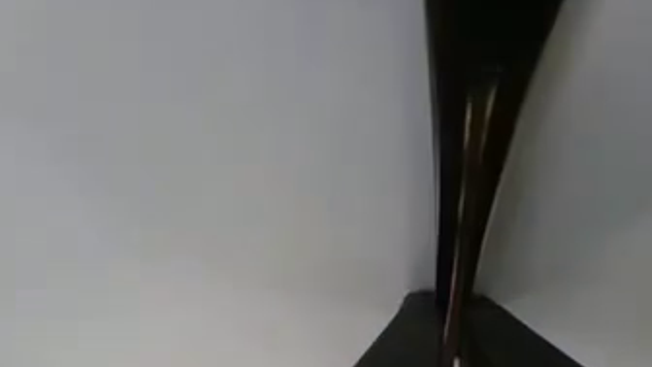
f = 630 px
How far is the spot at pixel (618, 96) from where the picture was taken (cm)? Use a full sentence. The spot at pixel (618, 96) sits 6.7 cm from the camera.
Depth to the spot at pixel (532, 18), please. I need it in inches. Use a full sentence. From where the picture was taken, the spot at pixel (532, 18) is about 2.5 in away.
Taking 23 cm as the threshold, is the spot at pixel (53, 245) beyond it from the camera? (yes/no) no
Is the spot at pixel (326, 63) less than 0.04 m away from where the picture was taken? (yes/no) no
